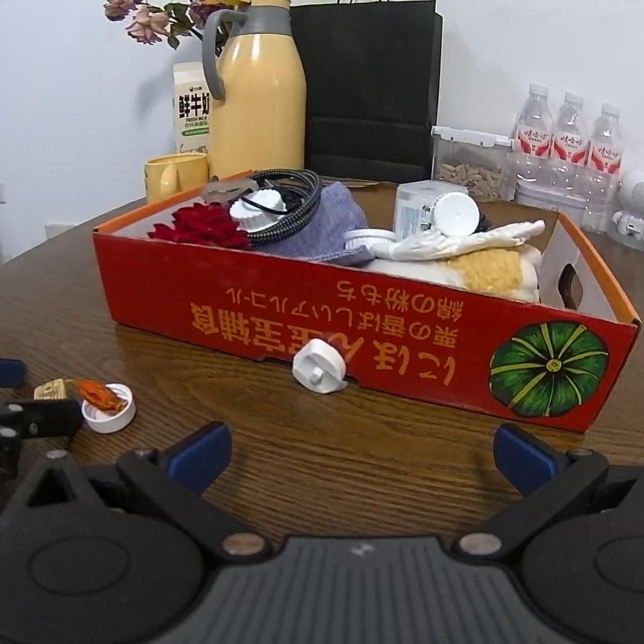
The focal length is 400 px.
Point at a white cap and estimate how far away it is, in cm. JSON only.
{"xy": [319, 365], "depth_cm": 20.4}
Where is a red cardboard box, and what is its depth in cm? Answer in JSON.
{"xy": [545, 363], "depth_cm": 17.6}
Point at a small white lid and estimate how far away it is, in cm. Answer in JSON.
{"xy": [454, 211], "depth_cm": 22.7}
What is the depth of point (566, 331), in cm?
16.4
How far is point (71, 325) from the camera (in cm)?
25.0
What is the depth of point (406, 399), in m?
0.21
